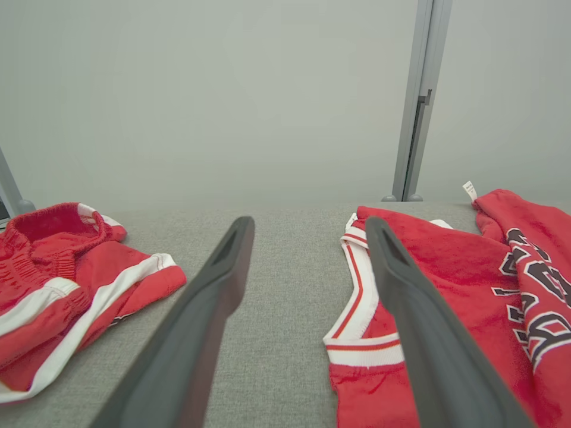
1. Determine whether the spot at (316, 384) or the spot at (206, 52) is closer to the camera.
Going with the spot at (316, 384).
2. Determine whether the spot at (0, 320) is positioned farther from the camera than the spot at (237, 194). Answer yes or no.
No.
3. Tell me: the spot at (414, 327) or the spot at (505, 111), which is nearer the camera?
The spot at (414, 327) is nearer the lens.
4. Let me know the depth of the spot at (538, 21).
Around 51.6 centimeters.
